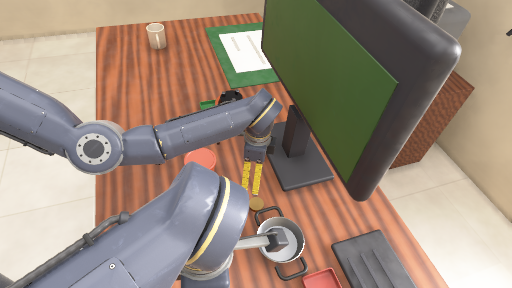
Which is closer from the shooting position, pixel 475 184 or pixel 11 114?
pixel 11 114

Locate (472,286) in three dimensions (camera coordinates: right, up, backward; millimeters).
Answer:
(1082, -712, -1535)

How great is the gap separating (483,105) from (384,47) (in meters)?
1.737

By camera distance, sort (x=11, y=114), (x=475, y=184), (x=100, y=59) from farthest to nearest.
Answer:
(x=475, y=184), (x=100, y=59), (x=11, y=114)

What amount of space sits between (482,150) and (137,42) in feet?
6.715

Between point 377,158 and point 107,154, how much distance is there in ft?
1.662

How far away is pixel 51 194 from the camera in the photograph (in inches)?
67.57

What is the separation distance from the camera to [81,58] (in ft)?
8.431

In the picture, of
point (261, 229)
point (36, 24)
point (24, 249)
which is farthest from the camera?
point (36, 24)

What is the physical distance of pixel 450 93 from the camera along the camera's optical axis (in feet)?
5.117

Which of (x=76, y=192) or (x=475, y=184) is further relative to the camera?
(x=475, y=184)

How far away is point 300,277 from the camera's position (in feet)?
2.546

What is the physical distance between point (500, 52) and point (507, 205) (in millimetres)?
875

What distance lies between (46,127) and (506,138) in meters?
2.131

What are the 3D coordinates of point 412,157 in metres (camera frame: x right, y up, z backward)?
(1.007, -0.087, -1.976)

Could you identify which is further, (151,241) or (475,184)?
(475,184)

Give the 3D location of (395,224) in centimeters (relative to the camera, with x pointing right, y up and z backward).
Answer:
(40.6, -23.4, -89.4)

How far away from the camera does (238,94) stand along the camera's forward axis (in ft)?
3.583

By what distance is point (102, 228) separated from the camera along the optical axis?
0.802ft

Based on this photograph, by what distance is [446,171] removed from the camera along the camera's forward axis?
2.019m

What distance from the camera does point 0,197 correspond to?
66.28 inches

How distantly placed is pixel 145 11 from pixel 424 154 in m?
2.643

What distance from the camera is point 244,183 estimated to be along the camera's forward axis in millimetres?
807
